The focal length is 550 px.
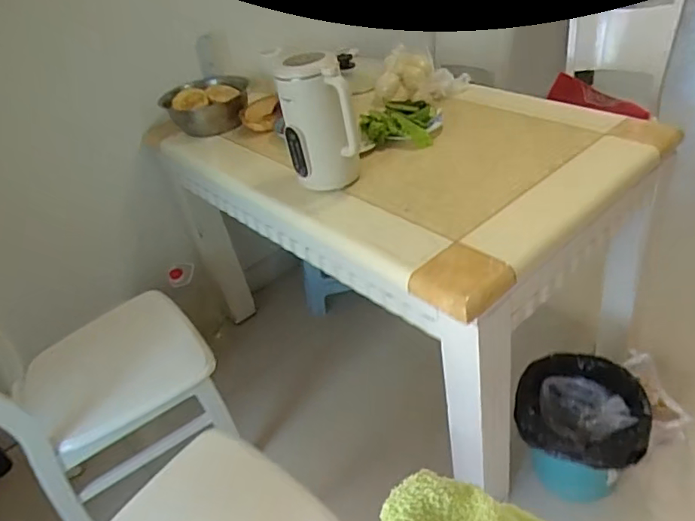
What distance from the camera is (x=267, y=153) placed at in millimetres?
1388

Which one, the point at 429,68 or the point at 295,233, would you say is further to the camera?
the point at 429,68

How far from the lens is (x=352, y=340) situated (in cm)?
189.8

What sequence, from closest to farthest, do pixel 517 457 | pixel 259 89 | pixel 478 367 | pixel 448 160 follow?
pixel 478 367 → pixel 448 160 → pixel 517 457 → pixel 259 89

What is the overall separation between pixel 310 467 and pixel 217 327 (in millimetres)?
565

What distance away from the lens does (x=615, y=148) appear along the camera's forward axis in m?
1.03

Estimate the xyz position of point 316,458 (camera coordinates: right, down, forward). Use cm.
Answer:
(-10.0, 65.5, 183.1)

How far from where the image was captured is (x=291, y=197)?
4.000 feet

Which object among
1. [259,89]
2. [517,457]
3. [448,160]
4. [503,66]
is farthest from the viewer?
[503,66]

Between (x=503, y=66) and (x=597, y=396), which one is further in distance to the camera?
(x=503, y=66)

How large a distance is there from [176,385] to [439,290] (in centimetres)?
70.7

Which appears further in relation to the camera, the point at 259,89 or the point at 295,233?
the point at 259,89

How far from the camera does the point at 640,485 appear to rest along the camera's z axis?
125.5 centimetres

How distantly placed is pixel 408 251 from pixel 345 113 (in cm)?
30.2

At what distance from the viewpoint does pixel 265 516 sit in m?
1.07

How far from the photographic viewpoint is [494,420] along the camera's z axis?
105.3cm

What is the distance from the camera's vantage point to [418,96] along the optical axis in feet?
4.69

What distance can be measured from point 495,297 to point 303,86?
1.807ft

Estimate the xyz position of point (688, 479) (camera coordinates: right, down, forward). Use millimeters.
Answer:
(832, 534, 1273)

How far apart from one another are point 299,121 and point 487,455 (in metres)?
0.78

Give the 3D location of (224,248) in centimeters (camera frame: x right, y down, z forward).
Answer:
(-39.6, -4.1, 181.9)

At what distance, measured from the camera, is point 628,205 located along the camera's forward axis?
1.10 m

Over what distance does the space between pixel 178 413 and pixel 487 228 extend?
2.747ft
